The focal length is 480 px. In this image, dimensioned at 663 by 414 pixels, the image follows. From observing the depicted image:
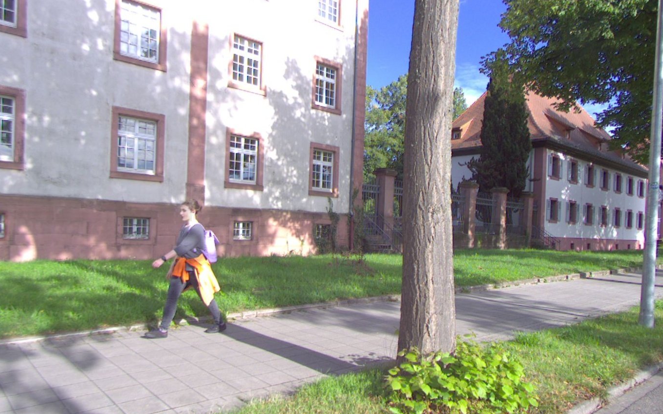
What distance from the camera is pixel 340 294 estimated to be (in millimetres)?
8167

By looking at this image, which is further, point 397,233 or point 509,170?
point 509,170

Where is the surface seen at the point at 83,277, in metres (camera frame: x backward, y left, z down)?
(-8.12, 4.25, 1.17)

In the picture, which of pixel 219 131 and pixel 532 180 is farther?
pixel 532 180

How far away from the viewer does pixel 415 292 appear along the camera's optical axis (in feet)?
30.2

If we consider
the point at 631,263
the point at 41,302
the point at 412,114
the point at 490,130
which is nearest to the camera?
the point at 412,114

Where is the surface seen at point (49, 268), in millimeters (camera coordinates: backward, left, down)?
(-9537, 5685, 1186)

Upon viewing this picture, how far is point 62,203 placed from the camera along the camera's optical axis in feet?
42.5

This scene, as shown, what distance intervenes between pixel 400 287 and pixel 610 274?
9615 millimetres

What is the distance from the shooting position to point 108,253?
45.1ft

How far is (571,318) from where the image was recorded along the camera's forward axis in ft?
25.0

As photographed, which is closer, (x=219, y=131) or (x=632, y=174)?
(x=219, y=131)

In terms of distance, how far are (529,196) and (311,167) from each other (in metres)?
18.2

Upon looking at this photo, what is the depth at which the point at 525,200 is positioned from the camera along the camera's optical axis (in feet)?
103

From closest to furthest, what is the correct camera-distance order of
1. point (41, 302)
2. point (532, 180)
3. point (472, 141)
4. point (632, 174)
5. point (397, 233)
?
point (41, 302)
point (397, 233)
point (532, 180)
point (472, 141)
point (632, 174)

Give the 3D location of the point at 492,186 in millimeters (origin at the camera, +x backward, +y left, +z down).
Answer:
(-30887, -10168, -1248)

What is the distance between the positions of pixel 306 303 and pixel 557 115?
35581 mm

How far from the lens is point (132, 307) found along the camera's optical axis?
5906mm

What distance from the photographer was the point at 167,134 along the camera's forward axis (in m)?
15.1

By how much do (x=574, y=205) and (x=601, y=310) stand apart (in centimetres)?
3098

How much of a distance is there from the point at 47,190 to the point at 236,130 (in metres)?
6.25

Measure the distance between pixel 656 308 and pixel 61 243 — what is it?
45.5 ft

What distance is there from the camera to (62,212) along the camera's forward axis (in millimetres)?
12937
